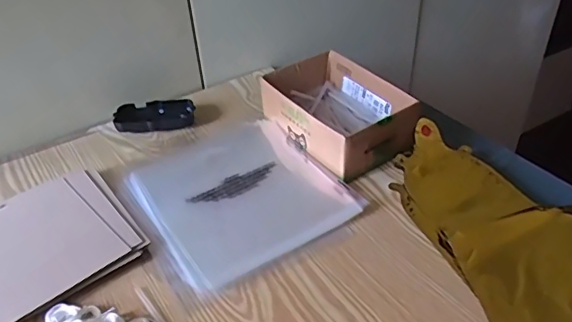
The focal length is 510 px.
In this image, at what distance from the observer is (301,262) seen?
535 millimetres

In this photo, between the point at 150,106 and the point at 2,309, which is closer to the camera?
the point at 2,309

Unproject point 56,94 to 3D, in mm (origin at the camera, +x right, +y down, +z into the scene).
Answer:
(-338, -98, 750)

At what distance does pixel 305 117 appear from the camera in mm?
629

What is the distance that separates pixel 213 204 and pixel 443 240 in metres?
0.263

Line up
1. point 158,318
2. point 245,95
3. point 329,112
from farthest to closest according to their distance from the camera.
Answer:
point 245,95 → point 329,112 → point 158,318

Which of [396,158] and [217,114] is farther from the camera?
[217,114]

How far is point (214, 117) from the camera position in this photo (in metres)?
0.768

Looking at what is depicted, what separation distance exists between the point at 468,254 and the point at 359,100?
27.6cm

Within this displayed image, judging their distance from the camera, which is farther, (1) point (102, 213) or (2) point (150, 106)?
(2) point (150, 106)

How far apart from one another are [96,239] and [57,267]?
0.048m

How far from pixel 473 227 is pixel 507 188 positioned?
8.8cm

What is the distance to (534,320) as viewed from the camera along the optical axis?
473mm

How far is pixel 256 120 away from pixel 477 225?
33.6 centimetres

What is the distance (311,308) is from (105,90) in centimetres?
48.3

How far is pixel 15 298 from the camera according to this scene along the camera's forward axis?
500 millimetres

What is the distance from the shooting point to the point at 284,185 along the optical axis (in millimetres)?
624

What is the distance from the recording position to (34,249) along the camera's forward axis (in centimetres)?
54.4

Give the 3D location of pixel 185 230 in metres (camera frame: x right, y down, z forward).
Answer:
(-0.112, 0.078, 0.572)

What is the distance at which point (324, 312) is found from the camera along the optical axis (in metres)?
0.486

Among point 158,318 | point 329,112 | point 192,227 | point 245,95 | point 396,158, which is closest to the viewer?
point 158,318

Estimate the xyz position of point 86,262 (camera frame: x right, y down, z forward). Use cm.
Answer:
(-20.7, 10.5, 53.1)

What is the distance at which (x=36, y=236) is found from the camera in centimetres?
55.8
